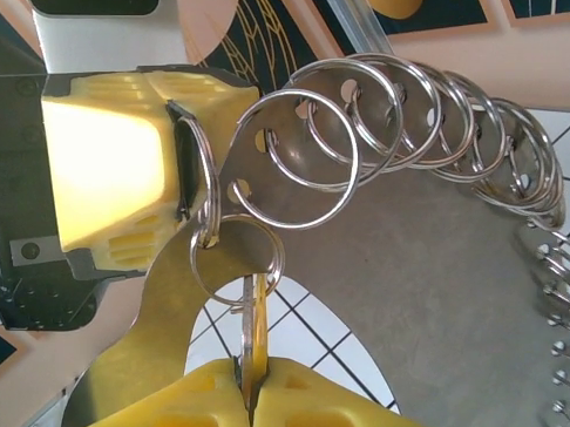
To center the thin brass-yellow key at x=258, y=324 on the tool axis, the gripper moves 1 mm to the right and 16 mm up.
The z-distance from the camera to the thin brass-yellow key at x=258, y=324 is 87 mm.
